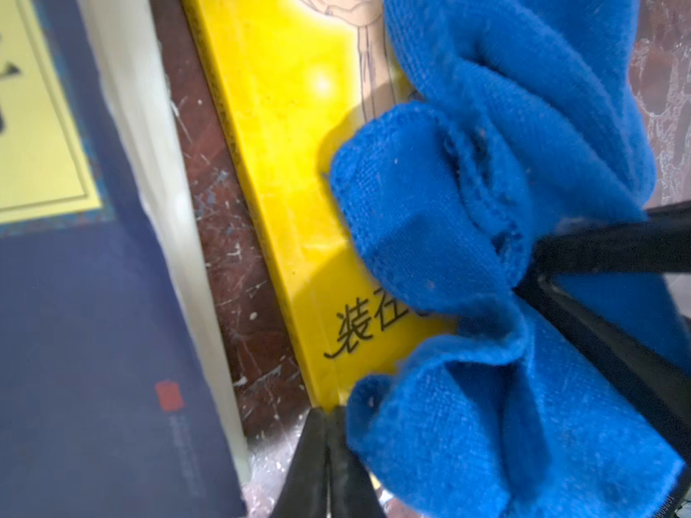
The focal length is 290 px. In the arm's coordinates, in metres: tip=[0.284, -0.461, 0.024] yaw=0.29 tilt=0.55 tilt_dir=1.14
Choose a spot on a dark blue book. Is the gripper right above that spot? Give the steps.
Dark blue book: pixel (49, 323)
Going straight down, the gripper lands at: (328, 420)
Offset right in the image: about -0.069 m
Offset up in the image: about 0.039 m
Image right, in the arm's axes = (cos(yaw), sin(yaw)) = (cos(0.29), sin(0.29)) = (0.958, 0.286)
Image up, in the arm's axes = (-sin(yaw), cos(yaw)) = (-0.286, 0.958)
Move = offset right * image right + offset up * image up = -0.069 * (0.958, 0.286) + 0.039 * (-0.286, 0.958) = (-0.077, 0.018) m
Goal = tip + move = (0.284, -0.461) + (-0.077, 0.018) = (0.207, -0.443) m
Length of the move = sqrt((-0.077)^2 + 0.018^2) = 0.079 m
Lined up (within 0.02 m)? 0.079 >= 0.02, so no
